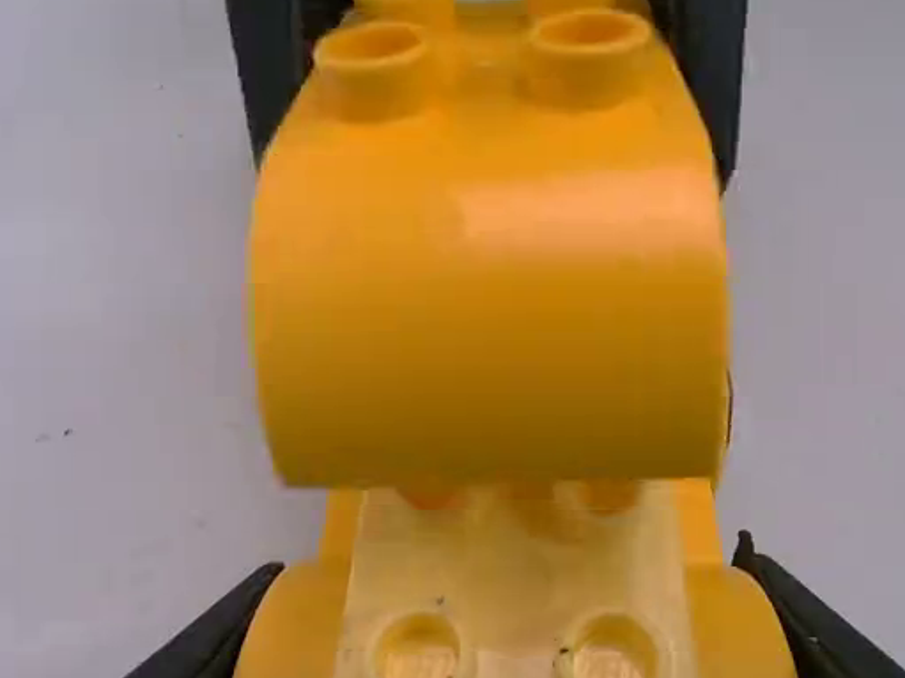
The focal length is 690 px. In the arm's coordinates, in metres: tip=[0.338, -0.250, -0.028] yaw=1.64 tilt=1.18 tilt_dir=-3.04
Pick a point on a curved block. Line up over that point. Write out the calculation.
Curved block: at (486, 323)
Going straight down, the gripper lands at: (514, 597)
Offset right in the image ~ 0.003 m
Offset up in the image ~ -0.003 m
Image right, in the arm's axes = (cos(yaw), sin(yaw)) = (cos(1.64), sin(1.64)) = (-0.069, 0.998)
Image up, in the arm's axes = (-sin(yaw), cos(yaw)) = (-0.998, -0.069)
Move = offset right * image right + offset up * image up = 0.003 * (-0.069, 0.998) + (-0.003) * (-0.998, -0.069) = (0.003, 0.003) m
Goal = tip + move = (0.338, -0.250) + (0.003, 0.003) = (0.341, -0.247) m
Length of the move = sqrt(0.003**2 + 0.003**2) = 0.004 m
Lined up to begin with (within 0.02 m)? 0.004 < 0.02, so yes
